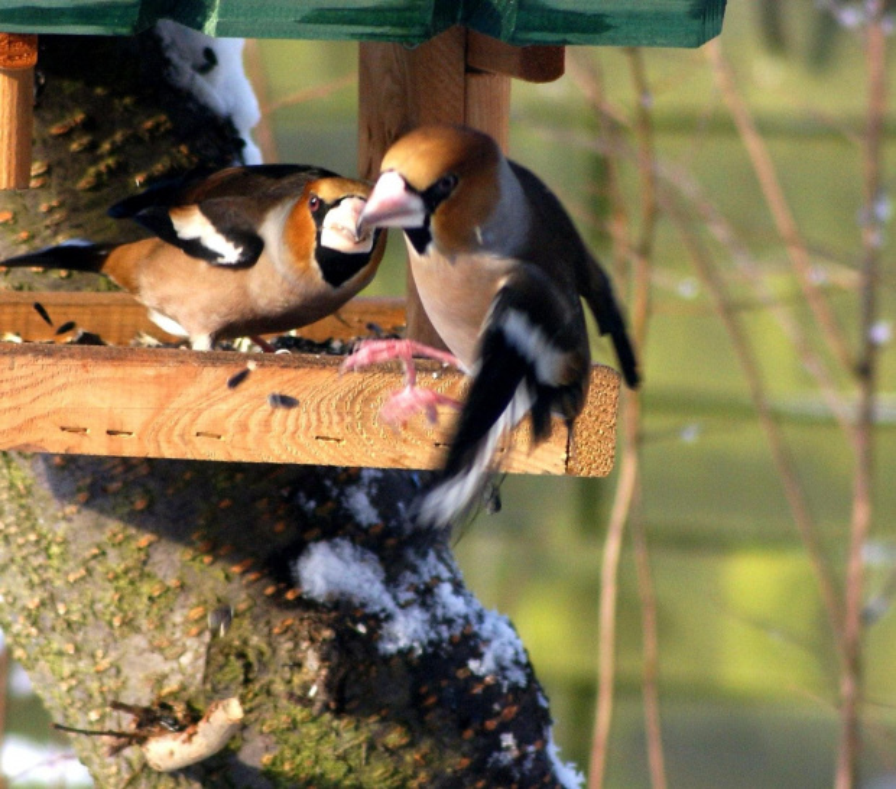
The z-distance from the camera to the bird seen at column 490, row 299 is 0.806 meters.
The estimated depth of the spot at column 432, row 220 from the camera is 0.803 meters.
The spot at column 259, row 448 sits 0.770 meters from the camera.
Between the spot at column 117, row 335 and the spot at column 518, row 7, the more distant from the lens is the spot at column 117, row 335.
